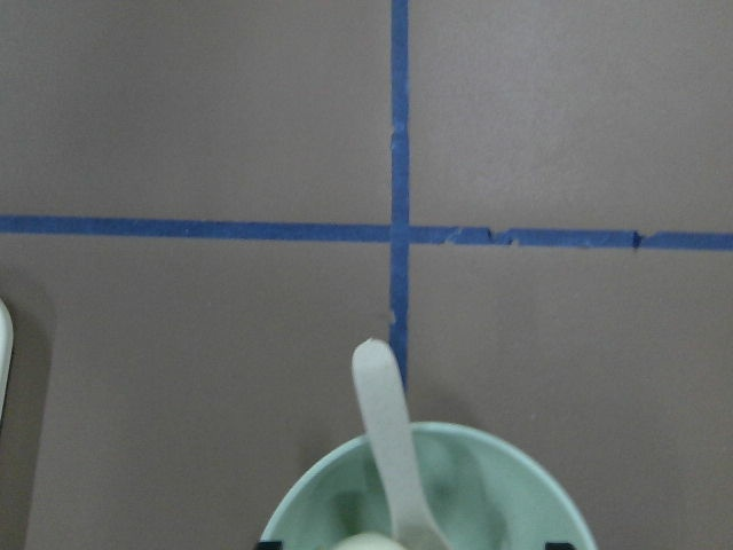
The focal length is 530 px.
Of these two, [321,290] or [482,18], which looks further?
[482,18]

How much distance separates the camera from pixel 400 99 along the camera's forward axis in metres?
0.30

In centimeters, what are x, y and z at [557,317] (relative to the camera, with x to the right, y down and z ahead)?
(9.7, 2.3, 27.2)

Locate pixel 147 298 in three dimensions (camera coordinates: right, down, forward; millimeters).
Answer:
(-114, 13, 274)

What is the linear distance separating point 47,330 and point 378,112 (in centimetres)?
20.9

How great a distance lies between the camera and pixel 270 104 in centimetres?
29.6

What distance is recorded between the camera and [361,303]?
0.27 meters

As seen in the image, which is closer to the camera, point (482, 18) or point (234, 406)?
point (234, 406)

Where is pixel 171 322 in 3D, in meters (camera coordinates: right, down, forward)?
(-0.101, 0.025, 0.271)

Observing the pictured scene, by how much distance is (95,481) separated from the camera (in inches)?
10.06

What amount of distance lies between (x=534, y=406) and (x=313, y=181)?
16.3 centimetres

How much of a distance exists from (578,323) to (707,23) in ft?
0.64

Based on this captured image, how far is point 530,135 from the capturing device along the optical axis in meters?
0.29

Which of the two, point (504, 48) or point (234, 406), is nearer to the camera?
point (234, 406)

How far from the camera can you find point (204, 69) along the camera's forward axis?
301mm

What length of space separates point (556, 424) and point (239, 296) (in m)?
0.17

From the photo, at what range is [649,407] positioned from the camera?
0.863 feet

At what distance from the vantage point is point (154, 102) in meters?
0.30

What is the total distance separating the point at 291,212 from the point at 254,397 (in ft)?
0.32

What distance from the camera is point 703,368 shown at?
0.27m

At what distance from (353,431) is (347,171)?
5.36 inches
